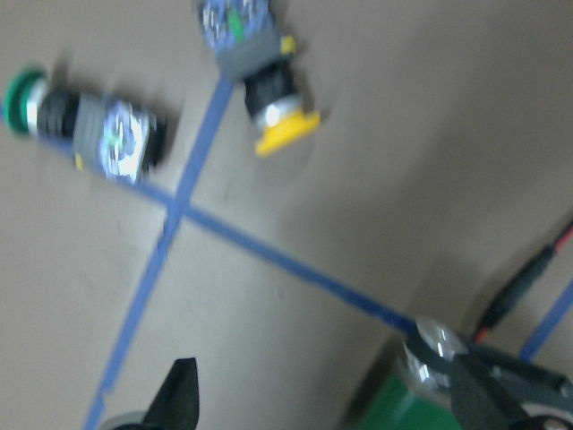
> How far are the spot at (491, 367) and the spot at (312, 272) from each other?
[A] 207 mm
[B] 362 mm
[C] 118 mm
[D] 634 mm
C
> How far does the camera sit from the spot at (312, 272)?
[A] 68 mm
[B] 35 mm
[C] 261 mm
[D] 133 mm
C
> Along the viewing direction, how far away is the spot at (491, 367)?
[A] 244 mm
[B] 442 mm
[C] 134 mm
A
> Range to the spot at (187, 100)?
[A] 247 mm
[B] 105 mm
[C] 161 mm
[D] 380 mm
A
> How much farther off is the spot at (212, 374) than the spot at (269, 21)?
[A] 31 mm
[B] 62 mm
B
